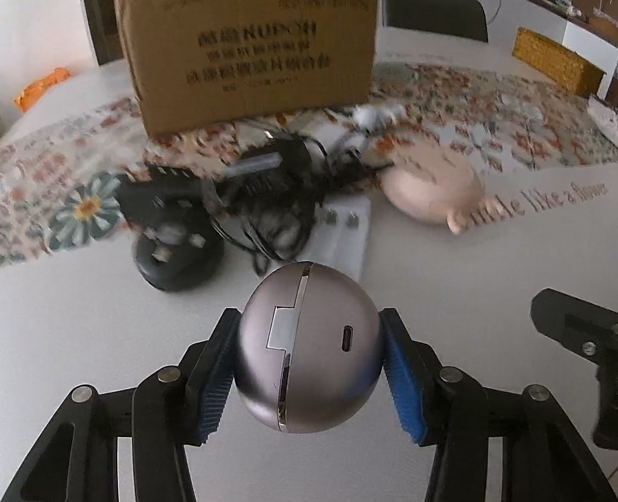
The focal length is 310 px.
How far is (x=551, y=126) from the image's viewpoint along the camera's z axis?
32.3 centimetres

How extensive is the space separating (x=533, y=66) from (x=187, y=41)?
2.764 ft

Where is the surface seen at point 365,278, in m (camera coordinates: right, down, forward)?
(0.032, 0.016, 0.174)

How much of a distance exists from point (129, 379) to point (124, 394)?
80mm

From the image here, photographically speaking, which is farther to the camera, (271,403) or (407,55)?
(407,55)

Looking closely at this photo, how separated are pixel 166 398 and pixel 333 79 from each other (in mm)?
292

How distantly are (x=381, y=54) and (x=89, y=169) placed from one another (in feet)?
1.539

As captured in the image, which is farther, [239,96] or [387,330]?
[239,96]

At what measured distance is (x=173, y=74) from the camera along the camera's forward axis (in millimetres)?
216

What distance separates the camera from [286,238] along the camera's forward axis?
0.167 meters

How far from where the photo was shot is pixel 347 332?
94 millimetres

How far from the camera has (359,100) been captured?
0.975ft

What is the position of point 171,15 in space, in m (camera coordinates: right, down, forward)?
(-0.109, -0.183, 0.175)

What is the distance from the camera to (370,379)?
93 mm

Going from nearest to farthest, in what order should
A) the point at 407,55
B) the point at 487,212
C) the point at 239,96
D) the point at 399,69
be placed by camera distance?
the point at 487,212
the point at 239,96
the point at 399,69
the point at 407,55

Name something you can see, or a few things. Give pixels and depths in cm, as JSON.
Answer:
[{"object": "white battery charger", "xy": [346, 237], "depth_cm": 18.4}, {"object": "silver egg-shaped case", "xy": [307, 345], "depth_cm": 8.9}, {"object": "beige figurine", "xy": [435, 191], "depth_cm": 17.0}, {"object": "cardboard box", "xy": [251, 44], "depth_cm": 21.9}]

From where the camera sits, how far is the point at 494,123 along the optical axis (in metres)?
0.304

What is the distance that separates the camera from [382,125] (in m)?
0.256
